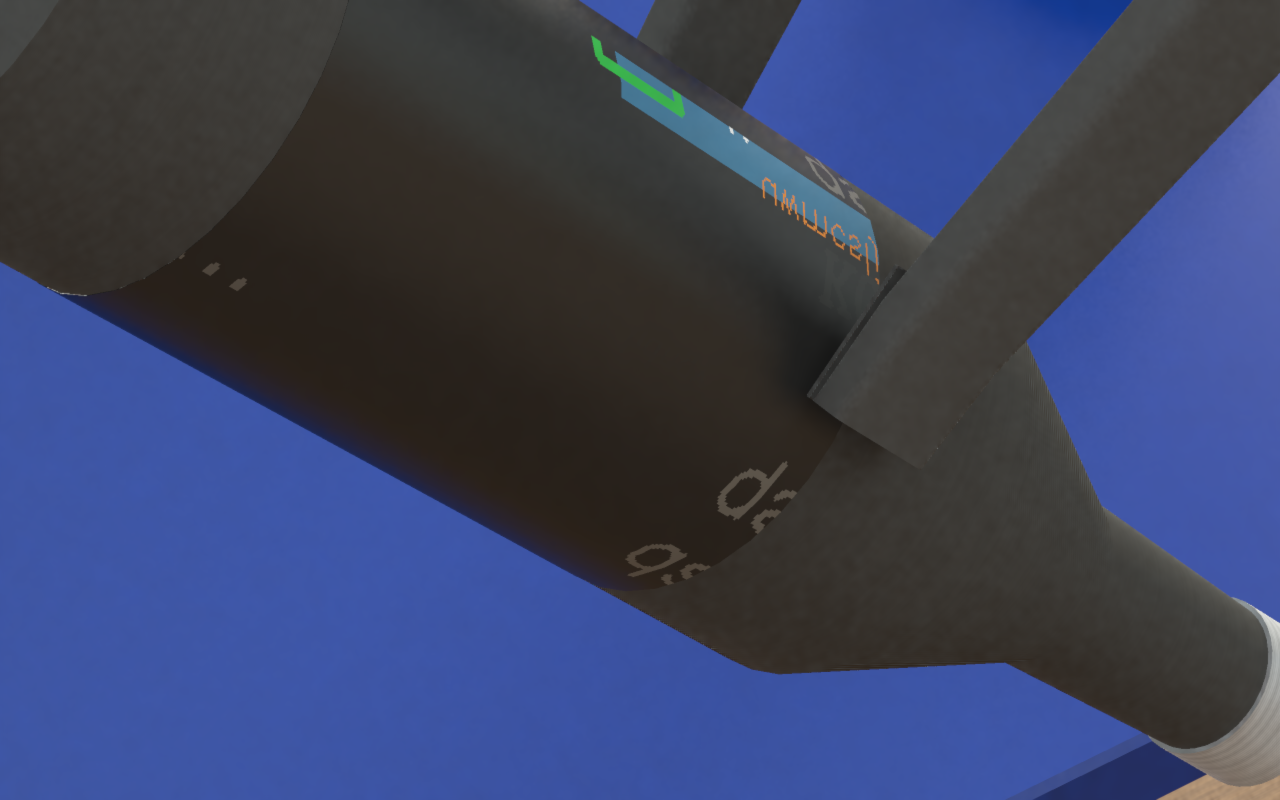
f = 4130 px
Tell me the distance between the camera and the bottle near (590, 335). 594 mm
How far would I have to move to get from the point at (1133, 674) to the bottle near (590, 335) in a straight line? 156 mm
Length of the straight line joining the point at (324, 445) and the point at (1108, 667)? 358 mm
